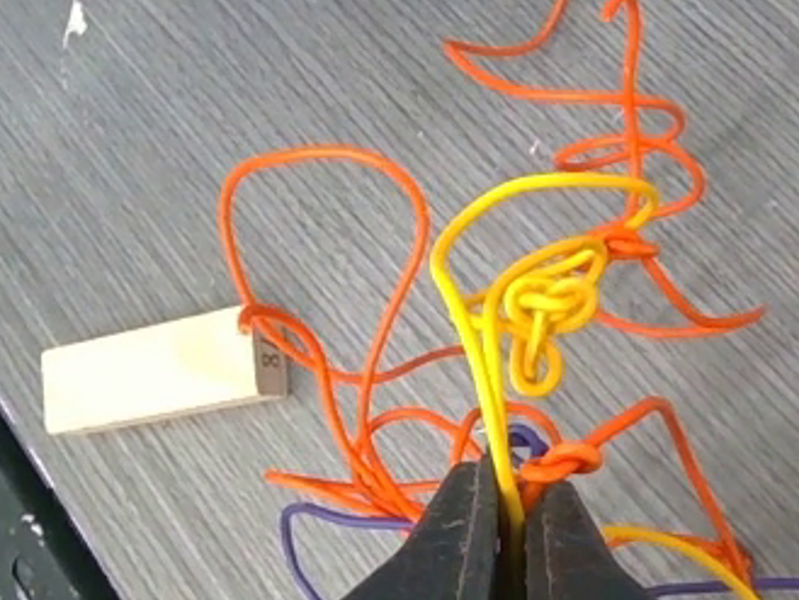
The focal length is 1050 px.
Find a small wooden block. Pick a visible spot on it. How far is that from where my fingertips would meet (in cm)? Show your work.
Where the fingertips would meet: pixel (511, 494), depth ≈ 14.9 cm
Small wooden block: pixel (173, 370), depth ≈ 28.1 cm
Forward = object depth - fingertip depth = 28.1 - 14.9 = 13.2 cm
Right of the fingertips ≈ -9.3 cm
Down from the fingertips ≈ -1.8 cm
Straight-line distance = √(forward² + right² + down²) = √(13.2² + (-9.3)² + (-1.8)²) = 16.2 cm
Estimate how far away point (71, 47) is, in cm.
32.6
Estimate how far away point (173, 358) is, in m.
0.281
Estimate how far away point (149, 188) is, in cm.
30.9
